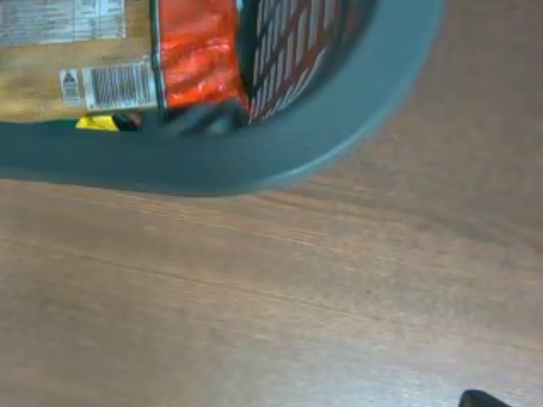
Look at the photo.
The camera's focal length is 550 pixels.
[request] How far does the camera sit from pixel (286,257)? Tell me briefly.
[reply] Approximately 43.2 cm.
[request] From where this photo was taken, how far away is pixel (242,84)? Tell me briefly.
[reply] About 37.2 cm from the camera.
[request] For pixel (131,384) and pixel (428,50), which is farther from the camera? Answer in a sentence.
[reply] Pixel (131,384) is further away.
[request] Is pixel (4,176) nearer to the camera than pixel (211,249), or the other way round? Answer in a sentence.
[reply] It looks like pixel (4,176) is nearer.
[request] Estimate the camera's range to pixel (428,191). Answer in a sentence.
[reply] It's 44.9 cm away.
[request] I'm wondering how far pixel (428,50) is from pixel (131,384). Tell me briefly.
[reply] Roughly 34.0 cm.
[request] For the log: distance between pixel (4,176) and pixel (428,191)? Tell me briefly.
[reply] ~35.8 cm
